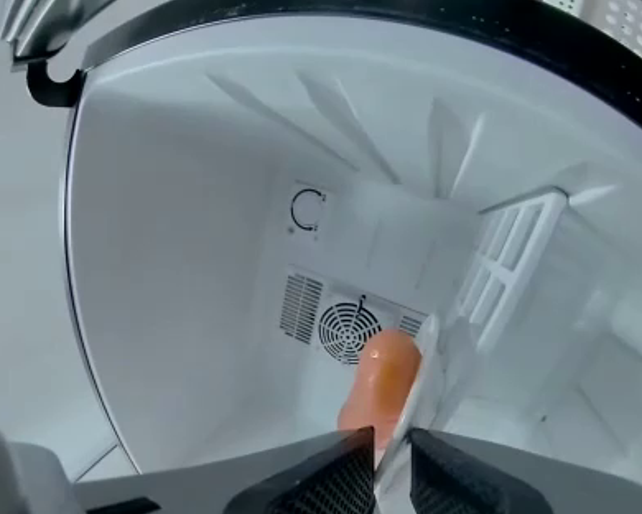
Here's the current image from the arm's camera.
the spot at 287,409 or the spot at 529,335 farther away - The spot at 287,409.
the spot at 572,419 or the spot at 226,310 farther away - The spot at 226,310.
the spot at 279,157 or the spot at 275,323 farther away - The spot at 275,323.
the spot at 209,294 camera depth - 26.2 centimetres.
